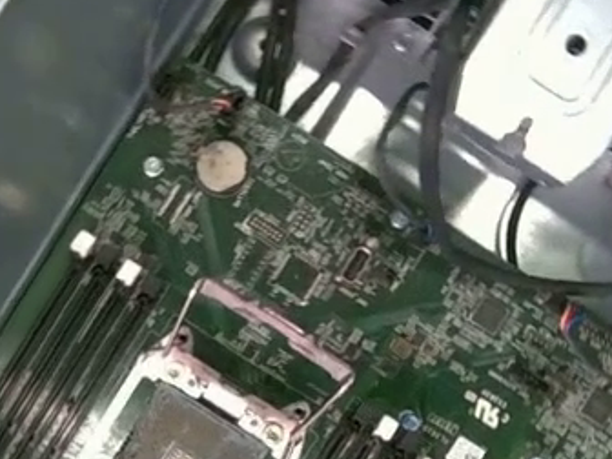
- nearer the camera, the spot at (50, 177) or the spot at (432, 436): The spot at (50, 177).
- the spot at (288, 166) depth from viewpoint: 29.6 cm.
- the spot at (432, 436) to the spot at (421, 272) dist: 6.7 cm.
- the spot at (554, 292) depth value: 29.0 cm.
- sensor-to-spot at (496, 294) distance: 29.6 cm.
